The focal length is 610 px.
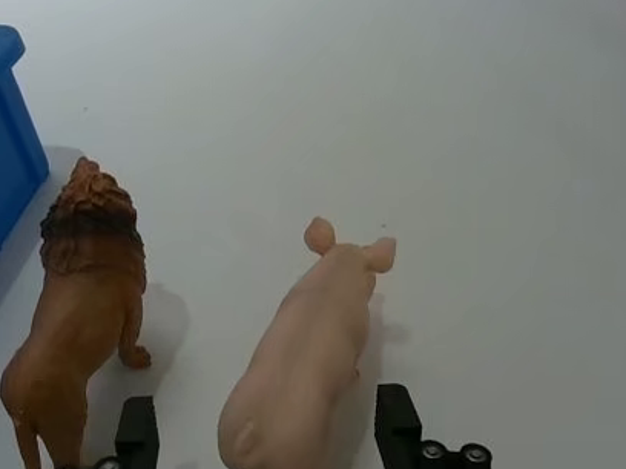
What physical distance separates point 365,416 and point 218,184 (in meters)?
0.136

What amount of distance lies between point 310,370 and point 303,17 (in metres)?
0.291

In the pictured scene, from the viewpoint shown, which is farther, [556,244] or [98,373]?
[556,244]

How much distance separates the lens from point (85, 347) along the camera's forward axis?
169 millimetres

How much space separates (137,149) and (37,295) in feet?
0.327

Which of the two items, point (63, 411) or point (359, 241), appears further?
point (359, 241)

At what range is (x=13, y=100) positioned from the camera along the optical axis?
256mm

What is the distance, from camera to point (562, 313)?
233 mm

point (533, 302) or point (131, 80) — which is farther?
point (131, 80)

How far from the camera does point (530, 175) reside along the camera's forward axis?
28.6 centimetres

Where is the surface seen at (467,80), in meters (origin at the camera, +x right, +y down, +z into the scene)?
(0.082, -0.083, 0.339)

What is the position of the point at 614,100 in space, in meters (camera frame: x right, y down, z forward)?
(0.149, -0.067, 0.319)

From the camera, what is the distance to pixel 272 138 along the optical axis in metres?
0.313

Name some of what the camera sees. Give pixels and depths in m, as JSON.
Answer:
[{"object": "pink pig", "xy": [306, 356], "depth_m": 0.173}]

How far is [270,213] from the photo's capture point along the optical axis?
275 millimetres

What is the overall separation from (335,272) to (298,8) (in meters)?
0.270

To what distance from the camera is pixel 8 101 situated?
252 millimetres

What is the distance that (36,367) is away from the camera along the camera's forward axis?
0.157 metres
